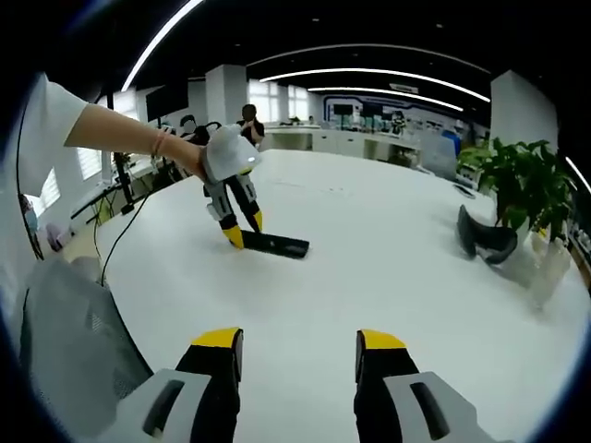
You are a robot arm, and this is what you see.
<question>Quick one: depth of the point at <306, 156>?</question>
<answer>Maybe 101.8 centimeters.</answer>
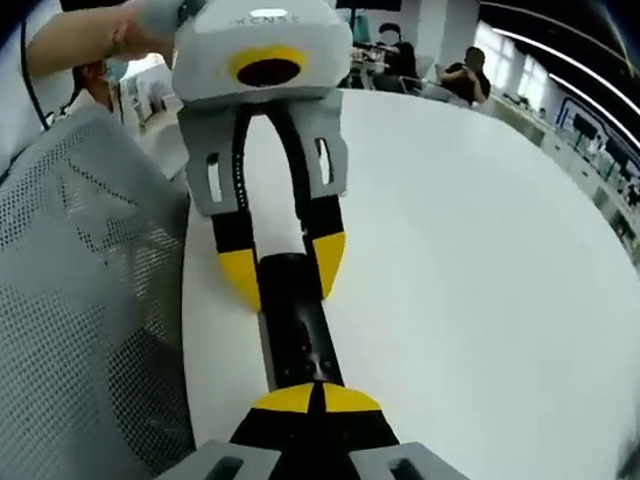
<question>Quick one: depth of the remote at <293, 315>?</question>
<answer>Maybe 15.4 centimeters.</answer>
